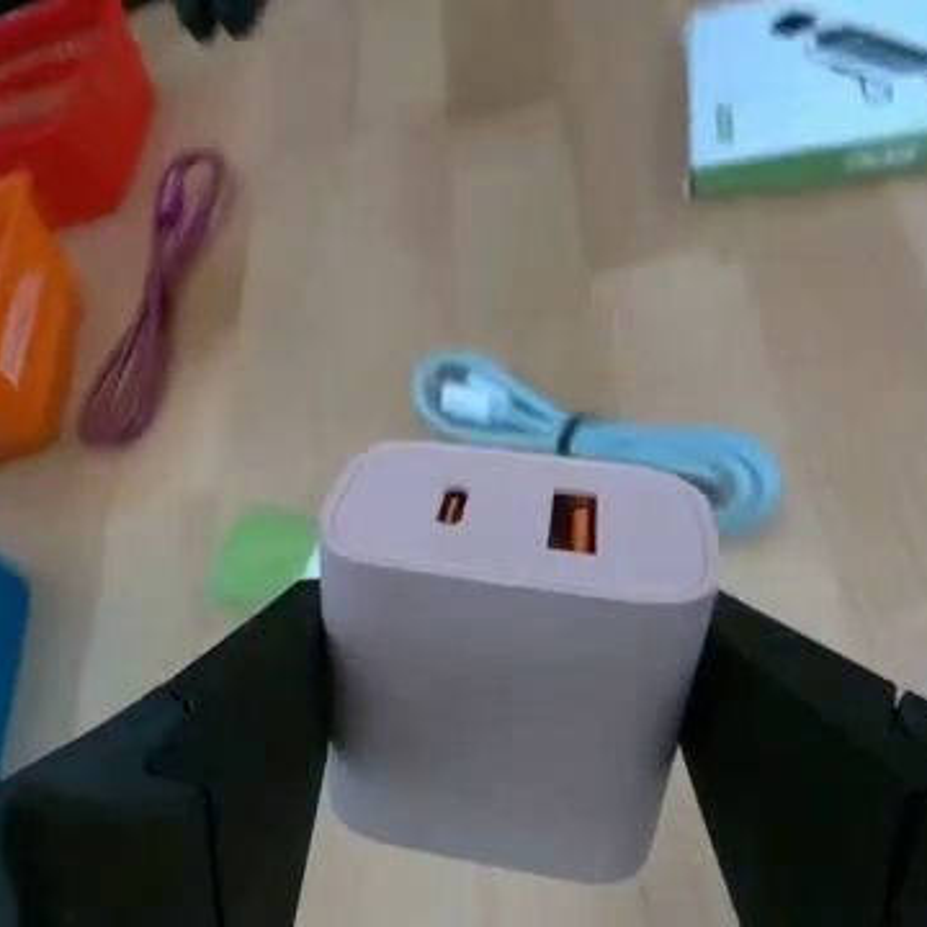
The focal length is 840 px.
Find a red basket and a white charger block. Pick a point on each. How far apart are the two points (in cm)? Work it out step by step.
Red basket: at (19, 93), depth ≈ 46.2 cm
White charger block: at (518, 565), depth ≈ 8.3 cm
Gap across the image ≈ 31.4 cm
Depth gap = 46.2 - 8.3 = 37.9 cm
Total distance = √(gap across the image² + depth gap²) = √(31.4² + 37.9²) = 49.2 cm
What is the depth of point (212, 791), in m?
0.058
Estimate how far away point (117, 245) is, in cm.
39.6
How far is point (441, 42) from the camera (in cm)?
38.7
